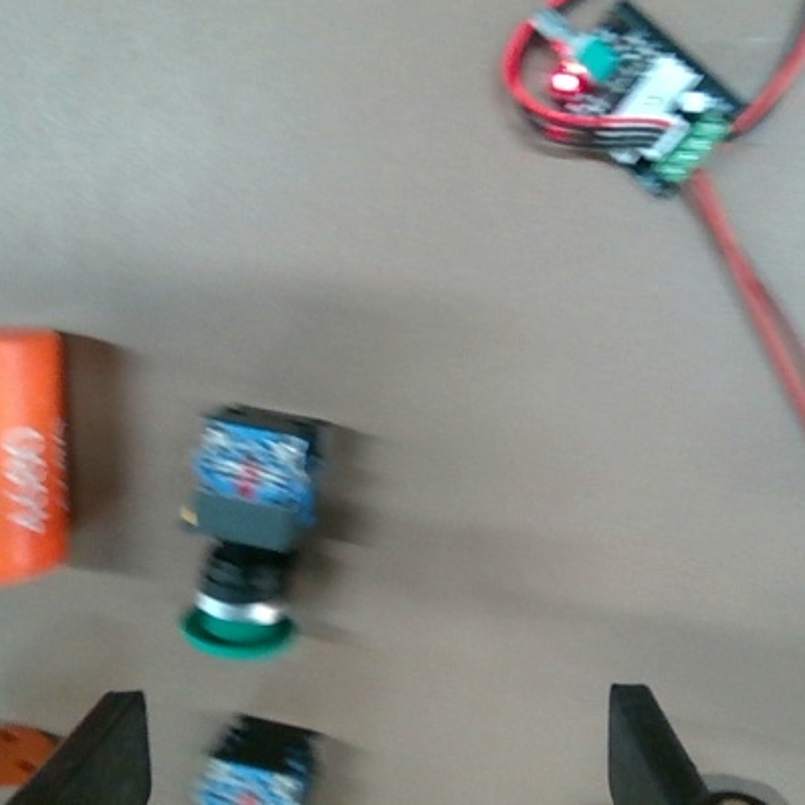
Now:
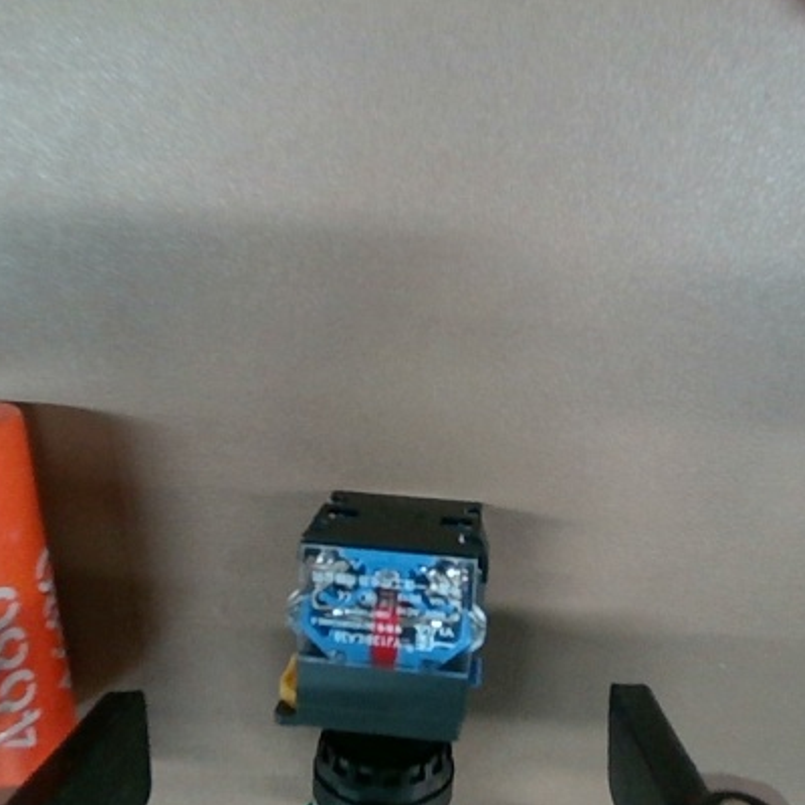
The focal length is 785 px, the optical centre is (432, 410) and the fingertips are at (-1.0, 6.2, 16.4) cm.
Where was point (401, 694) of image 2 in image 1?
[253, 518]
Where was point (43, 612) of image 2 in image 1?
[57, 456]
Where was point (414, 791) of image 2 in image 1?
[258, 583]
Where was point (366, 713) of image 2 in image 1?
[232, 528]
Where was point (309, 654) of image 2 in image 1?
[199, 486]
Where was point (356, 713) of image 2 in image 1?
[226, 528]
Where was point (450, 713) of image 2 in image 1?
[282, 534]
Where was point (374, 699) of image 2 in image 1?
[237, 520]
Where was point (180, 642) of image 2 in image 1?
[137, 493]
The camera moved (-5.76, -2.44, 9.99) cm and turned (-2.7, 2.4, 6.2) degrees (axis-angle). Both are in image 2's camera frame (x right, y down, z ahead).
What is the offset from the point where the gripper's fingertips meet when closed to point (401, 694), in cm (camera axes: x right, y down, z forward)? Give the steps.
Match in image 1: (253, 518)
Lens distortion: small
Without the rotation = (253, 518) rotated by (2.7, -2.4, -6.2) degrees = (230, 502)
Shift in y = 502 − 694 = -192 px
Pixels from centre = 502 − 410 = 92 px
Depth = (focal length × move down − pixels from centre × move ahead) / shift = (785 × (-2.44) − 92 × 9.99) / (-192) = (-1915.4 − 919.08) / (-192) = -2834.48 / (-192) = 14.8 cm
Right of the camera = (x − centre x) × depth / focal length = (401 − 432) × 14.8 / 785 = -0.6 cm
Down from the camera = (y − centre y) × depth / focal length = (694 − 410) × 14.8 / 785 = 5.4 cm
Offset = (right, down, depth) − fingertips = (-0.6, 5.4, 14.8) − (-1.0, 6.2, 16.4) = (0.4, -0.8, -1.6) cm
Between the fingers? yes
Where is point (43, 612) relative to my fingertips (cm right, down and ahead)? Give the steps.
Match in image 1: (57, 456)
Lens distortion: small
Without the rotation = (57, 456) rotated by (2.7, -2.4, -6.2) degrees = (22, 462)
Shift in y = 462 − 612 = -150 px
Pixels from centre = 462 − 410 = 52 px
Depth = (focal length × move down − pixels from centre × move ahead) / shift = (785 × (-2.44) − 52 × 9.99) / (-150) = (-1915.4 − 519.48) / (-150) = -2434.88 / (-150) = 16.2 cm
Right of the camera = (x − centre x) × depth / focal length = (43 − 432) × 16.2 / 785 = -8.0 cm
Down from the camera = (y − centre y) × depth / focal length = (612 − 410) × 16.2 / 785 = 4.2 cm
Offset = (right, down, depth) − fingertips = (-8.0, 4.2, 16.2) − (-1.0, 6.2, 16.4) = (-7.0, -2.0, -0.2) cm
Between the fingers? no
